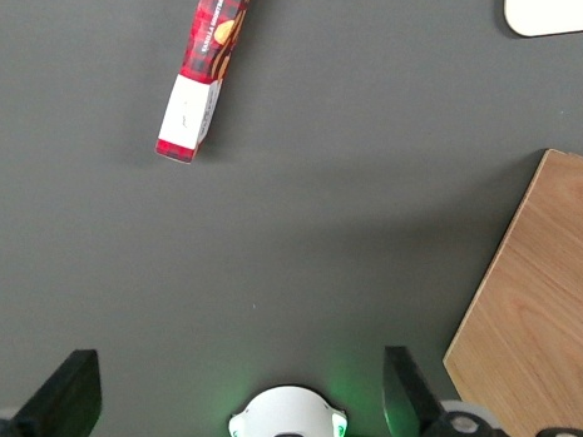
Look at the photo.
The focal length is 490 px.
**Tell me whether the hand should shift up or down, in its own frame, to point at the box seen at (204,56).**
up

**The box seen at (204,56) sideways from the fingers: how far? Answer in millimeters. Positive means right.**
-57

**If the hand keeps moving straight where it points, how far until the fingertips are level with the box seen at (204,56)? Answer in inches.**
14.3

